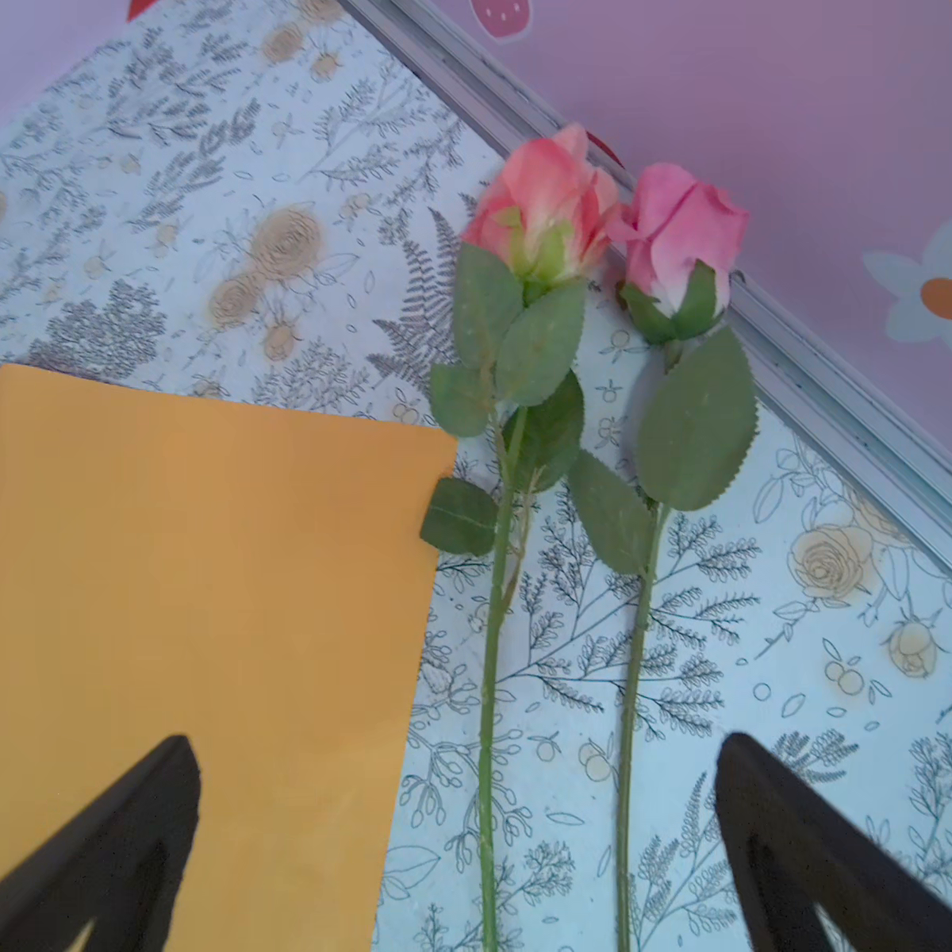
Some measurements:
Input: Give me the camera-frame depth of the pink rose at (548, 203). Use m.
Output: 0.229 m
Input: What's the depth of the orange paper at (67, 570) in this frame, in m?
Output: 0.267 m
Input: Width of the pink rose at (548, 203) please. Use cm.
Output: 5.5 cm
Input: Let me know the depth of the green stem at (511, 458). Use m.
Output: 0.225 m
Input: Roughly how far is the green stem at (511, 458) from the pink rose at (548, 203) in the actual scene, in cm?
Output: 10.4 cm
